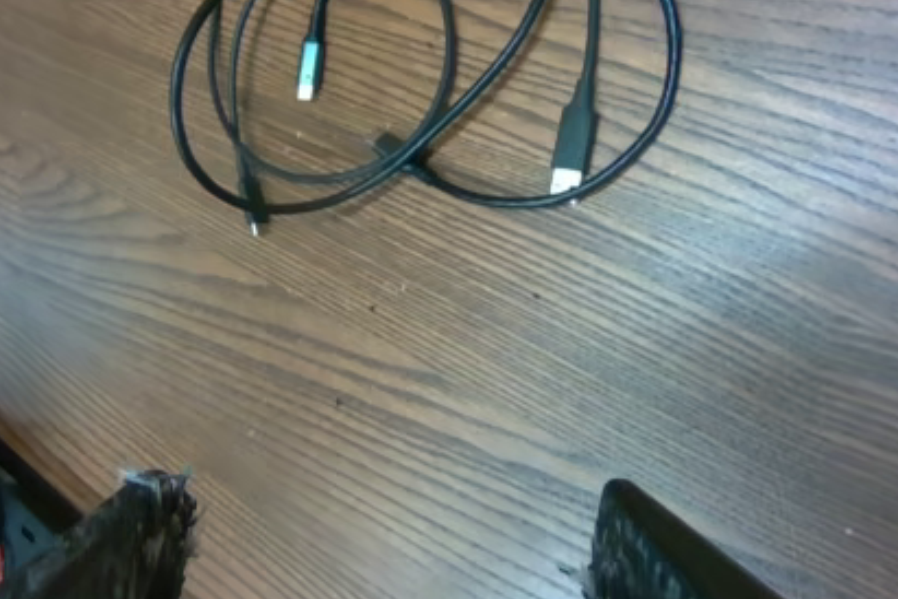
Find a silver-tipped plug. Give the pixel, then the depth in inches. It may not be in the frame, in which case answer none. x=569, y=147, 11.4 inches
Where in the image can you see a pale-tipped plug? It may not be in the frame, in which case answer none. x=309, y=71
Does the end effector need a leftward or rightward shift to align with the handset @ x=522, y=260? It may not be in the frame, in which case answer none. none
